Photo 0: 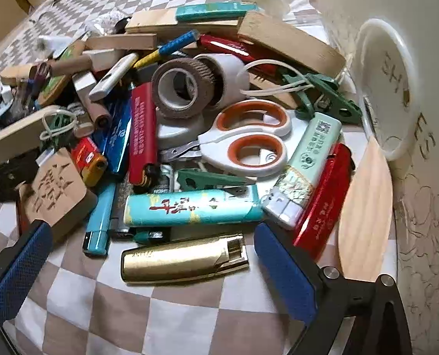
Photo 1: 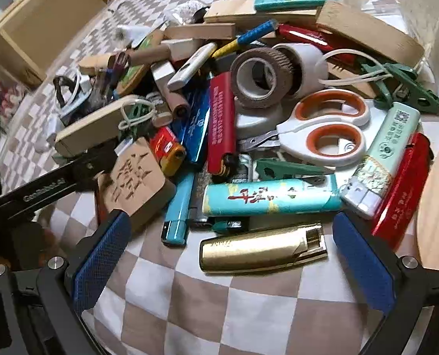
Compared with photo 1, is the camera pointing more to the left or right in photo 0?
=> right
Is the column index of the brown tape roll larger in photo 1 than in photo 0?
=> yes
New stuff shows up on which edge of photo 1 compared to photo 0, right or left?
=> left
